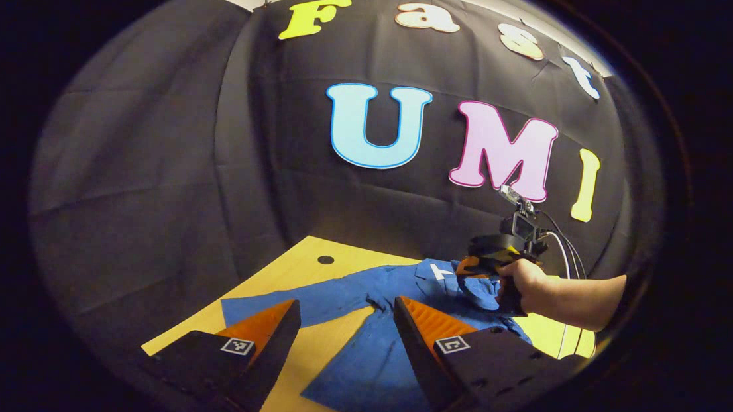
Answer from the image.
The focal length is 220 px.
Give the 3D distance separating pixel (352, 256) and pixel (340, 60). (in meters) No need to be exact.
0.81m
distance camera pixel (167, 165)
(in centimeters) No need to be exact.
49cm
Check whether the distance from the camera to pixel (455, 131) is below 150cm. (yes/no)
Yes
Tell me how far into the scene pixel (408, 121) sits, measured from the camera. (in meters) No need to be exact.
0.62m
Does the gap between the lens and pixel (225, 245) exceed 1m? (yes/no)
No
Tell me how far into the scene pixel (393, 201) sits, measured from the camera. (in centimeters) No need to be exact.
71cm
